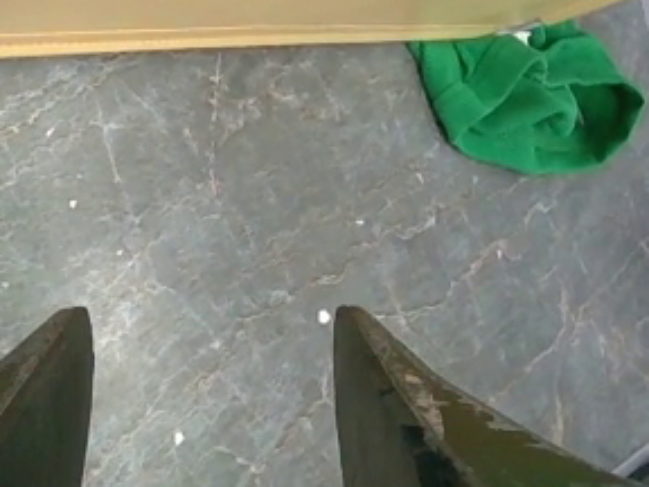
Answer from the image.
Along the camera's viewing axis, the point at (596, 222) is 24.3 inches out.
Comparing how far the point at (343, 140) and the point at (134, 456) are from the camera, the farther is the point at (343, 140).
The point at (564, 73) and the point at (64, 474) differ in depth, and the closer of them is the point at (64, 474).
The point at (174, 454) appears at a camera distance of 12.9 inches.
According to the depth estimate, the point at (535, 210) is 22.0 inches from the camera.
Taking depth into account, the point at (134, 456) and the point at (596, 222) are 15.9 inches apart.
